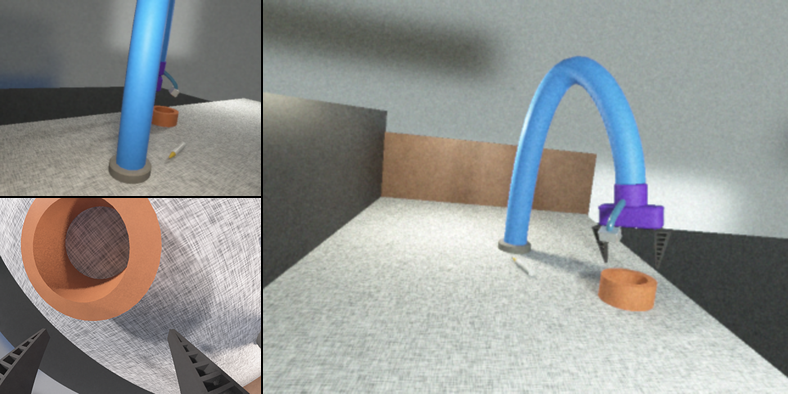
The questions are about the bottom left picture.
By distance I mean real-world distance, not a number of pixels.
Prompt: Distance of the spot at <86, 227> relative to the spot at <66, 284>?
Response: About 5.9 cm.

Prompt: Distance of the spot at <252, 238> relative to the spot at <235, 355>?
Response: About 23.7 cm.

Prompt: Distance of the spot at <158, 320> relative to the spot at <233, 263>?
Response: About 11.6 cm.

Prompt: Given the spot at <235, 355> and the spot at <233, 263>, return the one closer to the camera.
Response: The spot at <233, 263>.

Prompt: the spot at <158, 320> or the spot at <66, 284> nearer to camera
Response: The spot at <66, 284>.

